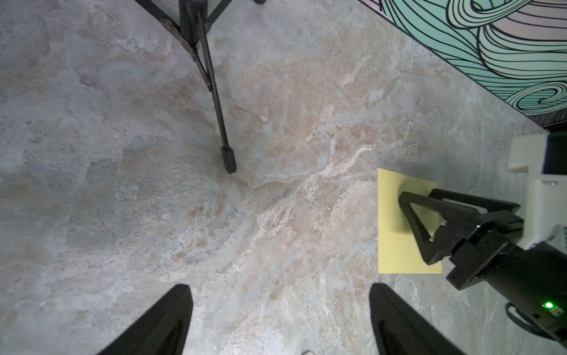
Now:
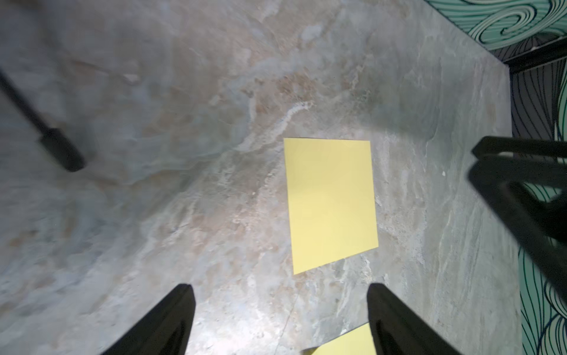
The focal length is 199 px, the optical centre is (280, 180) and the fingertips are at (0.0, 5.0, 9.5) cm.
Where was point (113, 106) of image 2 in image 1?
[252, 135]
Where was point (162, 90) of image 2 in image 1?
[280, 128]
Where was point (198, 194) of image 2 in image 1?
[293, 202]
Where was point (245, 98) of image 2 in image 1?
[328, 138]
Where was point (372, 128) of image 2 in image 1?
[420, 171]
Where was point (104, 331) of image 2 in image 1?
[227, 289]
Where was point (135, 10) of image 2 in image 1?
[270, 78]
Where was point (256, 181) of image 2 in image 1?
[331, 200]
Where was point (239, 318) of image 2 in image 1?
[312, 308]
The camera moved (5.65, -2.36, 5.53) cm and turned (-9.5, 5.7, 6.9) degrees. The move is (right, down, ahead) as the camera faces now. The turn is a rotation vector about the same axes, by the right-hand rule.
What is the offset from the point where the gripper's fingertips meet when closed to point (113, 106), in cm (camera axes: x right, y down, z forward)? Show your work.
In image 1: (252, 135)
Lens distortion: small
Without the rotation = (252, 135) rotated by (9.5, -5.7, -6.9) degrees = (222, 103)
Shift in x = 222 - 113 = 109 px
Pixels from centre = 222 - 280 = -58 px
Depth = (focal length * move right - pixels from centre * move ahead) / shift = (199 * 5.65 - (-58) * 5.53) / 109 = (1124.35 - (-320.74)) / 109 = 1445.09 / 109 = 13.3 cm
Right of the camera ~ -11.2 cm
Down from the camera ~ -4.7 cm
Offset = (right, down, depth) - fingertips = (-11.2, -4.7, 13.3) - (0.0, 5.0, 9.5) = (-11.2, -9.7, 3.8) cm
Between the fingers? no
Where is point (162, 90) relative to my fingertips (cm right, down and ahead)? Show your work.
In image 1: (280, 128)
Lens distortion: small
Without the rotation = (280, 128) rotated by (9.5, -5.7, -6.9) degrees = (251, 92)
Shift in x = 251 - 162 = 89 px
Pixels from centre = 251 - 280 = -29 px
Depth = (focal length * move right - pixels from centre * move ahead) / shift = (199 * 5.65 - (-29) * 5.53) / 89 = (1124.35 - (-160.37)) / 89 = 1284.72 / 89 = 14.4 cm
Right of the camera ~ -8.5 cm
Down from the camera ~ -6.2 cm
Offset = (right, down, depth) - fingertips = (-8.5, -6.2, 14.4) - (0.0, 5.0, 9.5) = (-8.5, -11.2, 4.9) cm
Between the fingers? no
